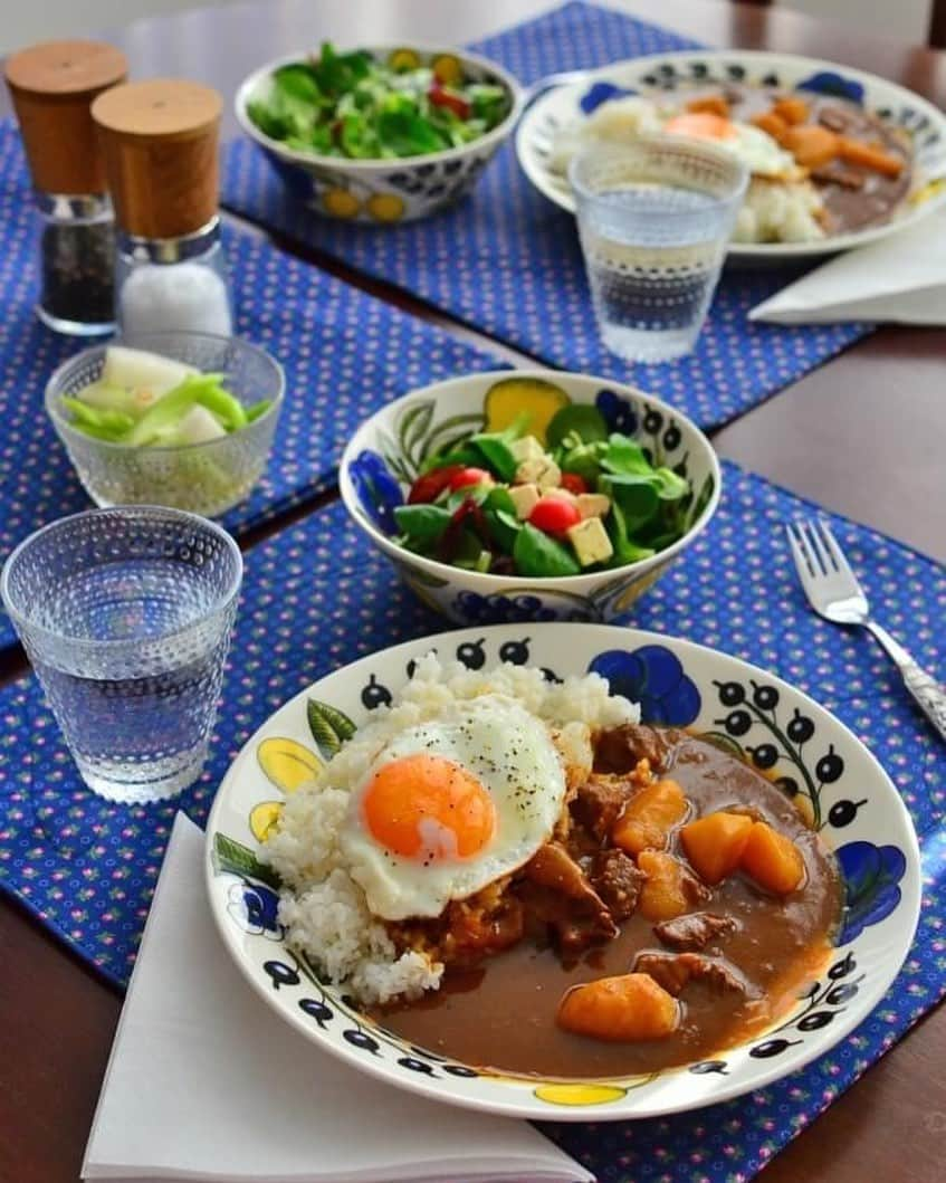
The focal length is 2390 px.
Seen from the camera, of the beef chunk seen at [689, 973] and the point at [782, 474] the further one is the point at [782, 474].
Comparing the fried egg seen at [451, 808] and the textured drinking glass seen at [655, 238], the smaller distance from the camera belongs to the fried egg.
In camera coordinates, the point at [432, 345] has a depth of 117.0 cm.
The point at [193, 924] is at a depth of 82.6 cm.
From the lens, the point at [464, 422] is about 104.3 cm away.
